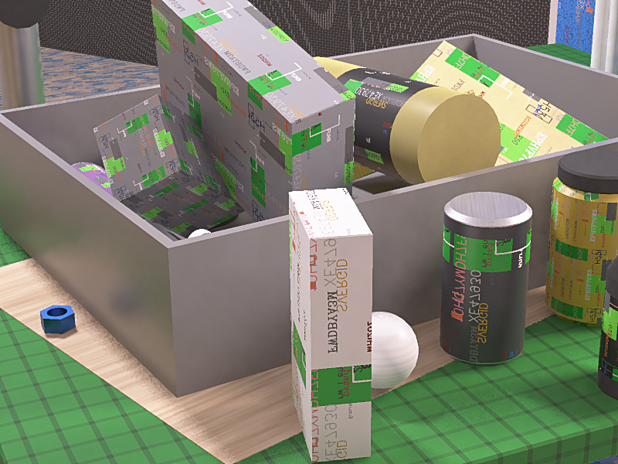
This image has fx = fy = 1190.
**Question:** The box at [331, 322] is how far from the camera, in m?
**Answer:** In camera coordinates, the box at [331, 322] has a depth of 0.758 m.

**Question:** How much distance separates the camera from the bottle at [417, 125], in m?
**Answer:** The picture puts the bottle at [417, 125] at a depth of 0.976 m.

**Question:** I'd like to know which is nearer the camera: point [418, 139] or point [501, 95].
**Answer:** Of point [418, 139] and point [501, 95], the lower depth value goes to point [418, 139].

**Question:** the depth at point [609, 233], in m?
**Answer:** The depth at point [609, 233] is 0.940 m.

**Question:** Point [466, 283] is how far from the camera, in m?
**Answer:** Point [466, 283] appears at a camera distance of 0.892 m.

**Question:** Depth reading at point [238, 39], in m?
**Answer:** Seen from the camera, point [238, 39] lies at a depth of 0.980 m.

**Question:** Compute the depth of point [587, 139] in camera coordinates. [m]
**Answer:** Relative to the camera, point [587, 139] sits at a depth of 1.212 m.

